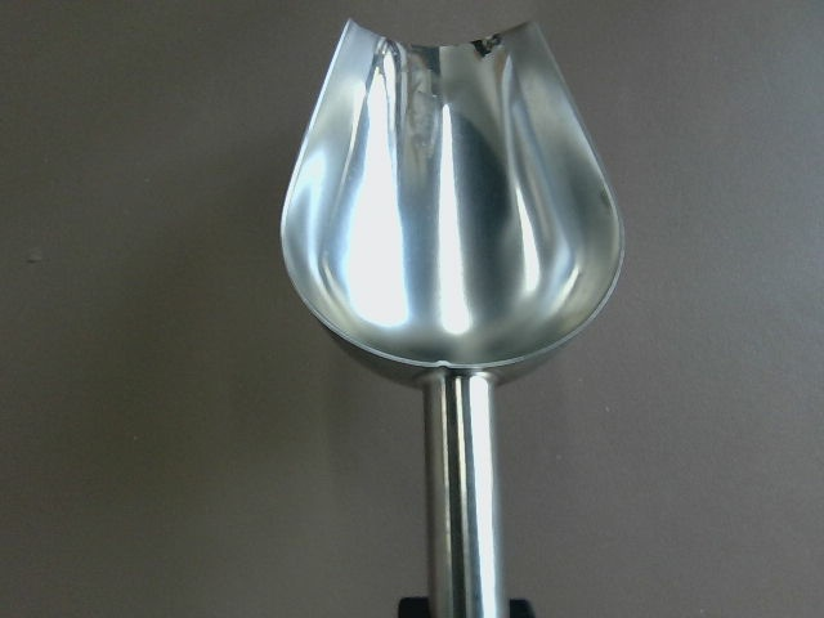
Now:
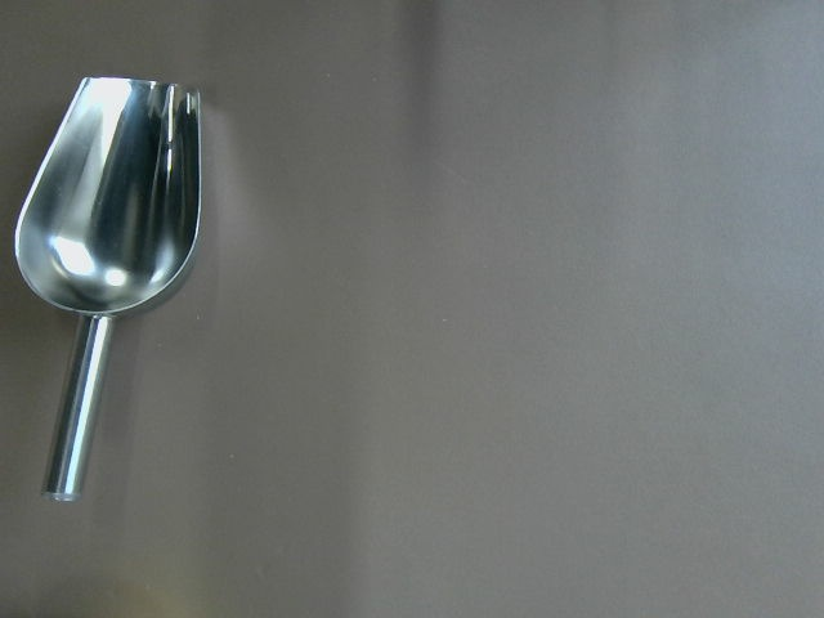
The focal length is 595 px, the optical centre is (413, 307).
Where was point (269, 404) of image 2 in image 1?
[742, 529]
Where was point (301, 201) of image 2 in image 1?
[719, 229]
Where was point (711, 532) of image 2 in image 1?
out of view
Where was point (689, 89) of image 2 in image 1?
out of view
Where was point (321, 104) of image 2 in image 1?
[715, 99]
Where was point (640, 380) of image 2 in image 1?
out of view
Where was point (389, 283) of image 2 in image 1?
out of view
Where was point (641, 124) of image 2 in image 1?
out of view
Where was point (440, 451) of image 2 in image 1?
out of view
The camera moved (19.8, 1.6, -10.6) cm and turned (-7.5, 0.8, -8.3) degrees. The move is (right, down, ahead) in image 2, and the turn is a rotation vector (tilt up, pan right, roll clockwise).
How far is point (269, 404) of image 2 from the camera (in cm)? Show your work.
In image 1: (742, 529)
Lens distortion: small
Without the rotation = (742, 529) rotated by (7.5, -0.8, 8.3) degrees = (689, 485)
Disparity in x = 689 - 269 = 420 px
Pixels from centre = 689 - 413 = 276 px
Depth = (focal length * move right - pixels from centre * move ahead) / disparity = (595 * 19.8 - 276 * (-10.6)) / 420 = (11781 - (-2925.6)) / 420 = 14706.6 / 420 = 35.0 cm
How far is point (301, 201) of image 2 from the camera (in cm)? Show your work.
In image 1: (719, 229)
Lens distortion: small
Without the rotation = (719, 229) rotated by (7.5, -0.8, 8.3) degrees = (729, 195)
Disparity in x = 729 - 301 = 428 px
Pixels from centre = 729 - 413 = 316 px
Depth = (focal length * move right - pixels from centre * move ahead) / disparity = (595 * 19.8 - 316 * (-10.6)) / 428 = (11781 - (-3349.6)) / 428 = 15130.6 / 428 = 35.4 cm
